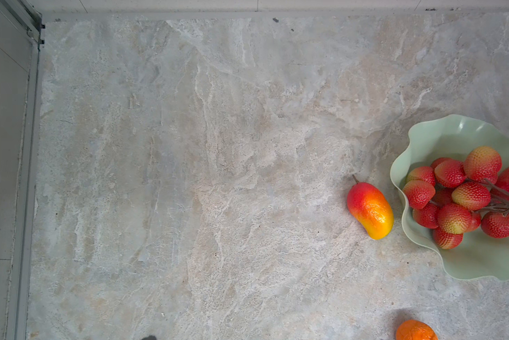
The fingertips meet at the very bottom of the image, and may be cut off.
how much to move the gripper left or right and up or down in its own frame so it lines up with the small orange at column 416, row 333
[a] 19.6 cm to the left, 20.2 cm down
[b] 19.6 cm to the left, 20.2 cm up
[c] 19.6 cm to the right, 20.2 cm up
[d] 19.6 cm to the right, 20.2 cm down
d
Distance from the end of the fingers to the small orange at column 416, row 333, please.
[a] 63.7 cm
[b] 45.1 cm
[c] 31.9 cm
c
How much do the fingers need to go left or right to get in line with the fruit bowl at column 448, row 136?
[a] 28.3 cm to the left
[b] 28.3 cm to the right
b
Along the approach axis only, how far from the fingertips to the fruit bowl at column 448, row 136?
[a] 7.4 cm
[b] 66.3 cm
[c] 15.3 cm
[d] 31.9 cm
d
